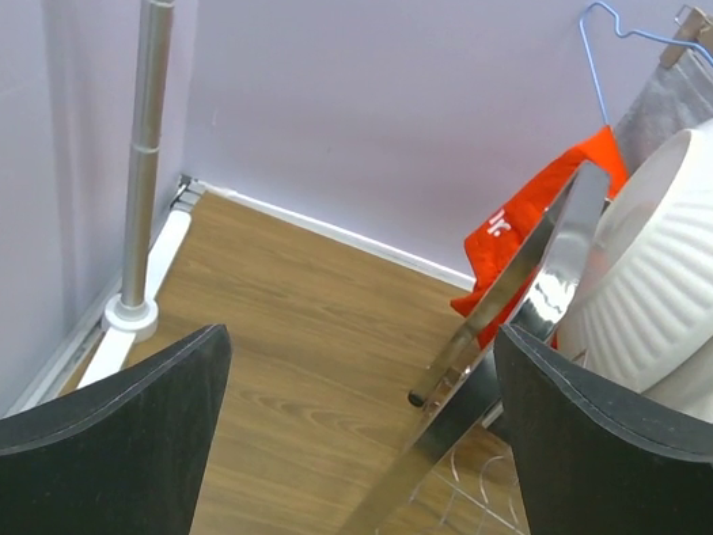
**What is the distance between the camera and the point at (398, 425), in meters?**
0.655 m

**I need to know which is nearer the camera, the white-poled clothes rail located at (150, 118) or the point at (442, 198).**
the white-poled clothes rail located at (150, 118)

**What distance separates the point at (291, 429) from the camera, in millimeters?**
609 mm

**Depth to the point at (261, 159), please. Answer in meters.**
0.831 m

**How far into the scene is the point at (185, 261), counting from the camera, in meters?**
0.734 m

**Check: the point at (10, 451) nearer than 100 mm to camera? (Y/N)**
Y

